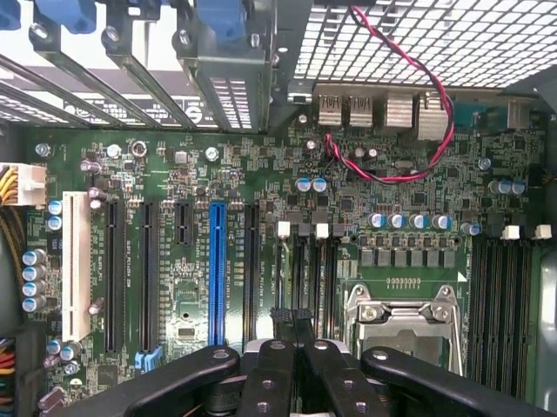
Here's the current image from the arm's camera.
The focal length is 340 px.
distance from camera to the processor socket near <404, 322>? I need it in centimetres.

20.9 centimetres

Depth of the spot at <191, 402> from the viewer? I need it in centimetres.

9.0 centimetres

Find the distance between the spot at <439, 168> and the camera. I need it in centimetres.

21.6 centimetres

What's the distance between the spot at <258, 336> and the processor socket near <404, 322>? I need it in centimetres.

9.0 centimetres

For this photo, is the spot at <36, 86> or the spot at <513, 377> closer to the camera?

the spot at <36, 86>

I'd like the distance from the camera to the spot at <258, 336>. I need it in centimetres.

21.2 centimetres

